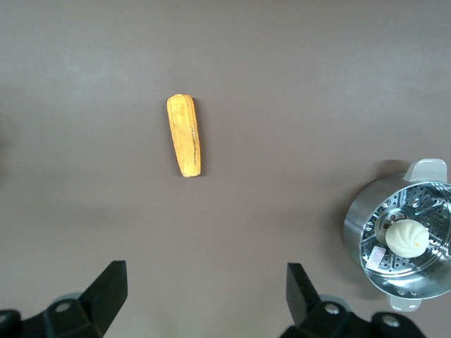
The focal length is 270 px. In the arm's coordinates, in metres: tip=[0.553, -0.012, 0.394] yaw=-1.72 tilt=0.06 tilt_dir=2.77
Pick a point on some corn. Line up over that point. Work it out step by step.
Corn: pixel (180, 105)
Spot straight below the gripper: (222, 165)
Offset right in the picture ≈ -0.071 m
Offset up in the picture ≈ 0.118 m
Picture right, in the arm's axes = (cos(yaw), sin(yaw)) = (cos(-1.72), sin(-1.72)) = (-0.149, -0.989)
Picture up, in the arm's axes = (-sin(yaw), cos(yaw)) = (0.989, -0.149)
Move = offset right × picture right + offset up × picture up = -0.071 × (-0.149, -0.989) + 0.118 × (0.989, -0.149) = (0.127, 0.053) m
Target = tip + move = (0.553, -0.012) + (0.127, 0.053) = (0.680, 0.041) m
Distance to move = √(0.127² + 0.053²) = 0.138 m
Lined up before the move (within 0.02 m)? 0.138 ≥ 0.02, so no
